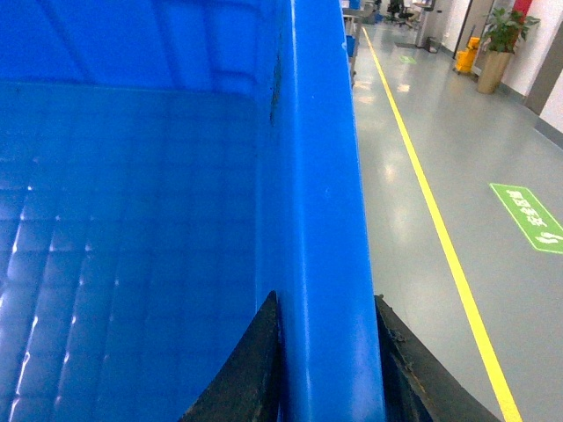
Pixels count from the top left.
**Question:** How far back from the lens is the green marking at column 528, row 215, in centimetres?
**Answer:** About 209.9 cm

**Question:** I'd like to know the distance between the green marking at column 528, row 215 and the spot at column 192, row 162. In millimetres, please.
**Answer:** About 2383 mm

